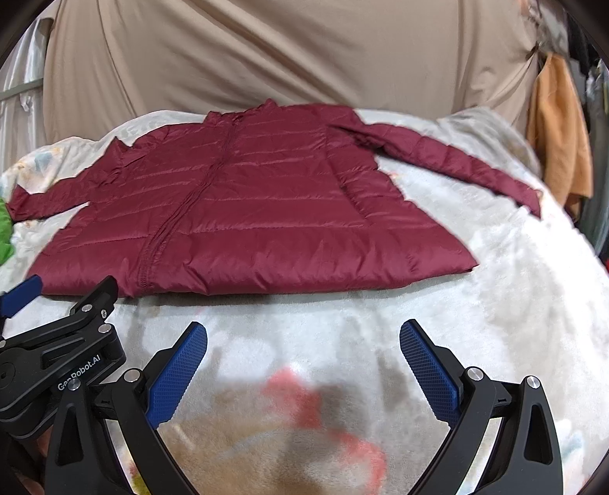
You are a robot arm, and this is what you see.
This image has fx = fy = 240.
Query: Could you check which is nearer to the camera, the point at (158, 131) or the point at (334, 290)?
Result: the point at (334, 290)
Query: What distance is the point at (234, 254) from the camera at?
Result: 7.3 in
Query: how far away is the point at (398, 221) from the camera in this shot
Result: 9.7 in
Query: Tell me the distance from the viewpoint to the point at (352, 402).
Result: 5.2 in
Query: Is the point at (238, 255) at less than 16 in from the camera?
Result: yes
Query: The point at (308, 452) is how far from the camera?
Result: 4.2 in
Query: I'm wondering how far the point at (238, 255) is from the point at (352, 402).
Result: 5.4 in
Query: The point at (234, 254) and the point at (334, 290): distance?
Result: 3.3 in
